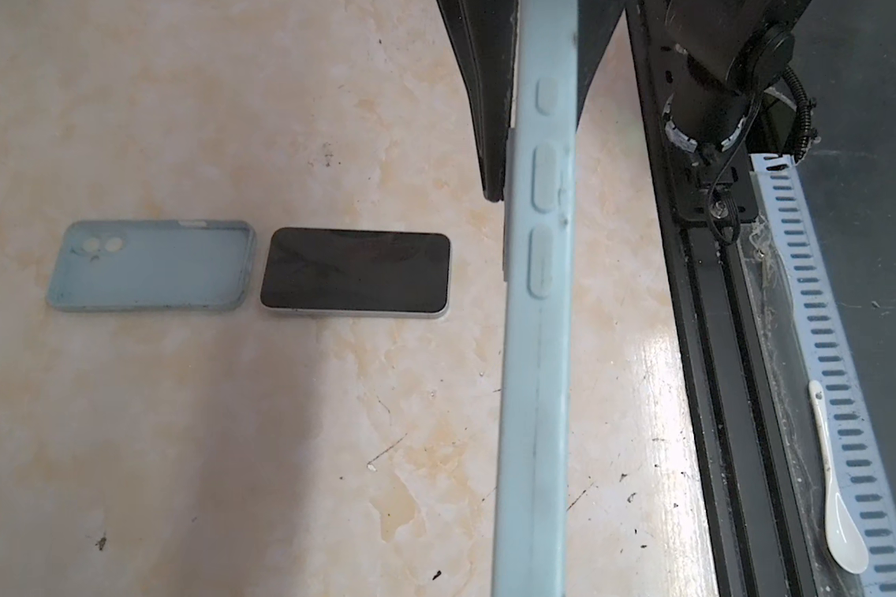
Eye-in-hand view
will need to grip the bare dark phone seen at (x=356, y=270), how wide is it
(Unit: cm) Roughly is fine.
About 7 centimeters across.

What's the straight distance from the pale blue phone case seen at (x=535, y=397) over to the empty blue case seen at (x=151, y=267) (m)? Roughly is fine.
The distance is about 0.47 meters.

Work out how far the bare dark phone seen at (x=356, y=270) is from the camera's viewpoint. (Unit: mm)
Maybe 426 millimeters.

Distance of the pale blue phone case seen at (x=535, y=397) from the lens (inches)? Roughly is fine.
The pale blue phone case seen at (x=535, y=397) sits about 3 inches away.

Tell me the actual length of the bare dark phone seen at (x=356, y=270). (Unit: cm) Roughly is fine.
It comes to about 15 centimeters.

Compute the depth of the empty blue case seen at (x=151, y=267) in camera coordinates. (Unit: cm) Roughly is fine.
About 43 centimeters.

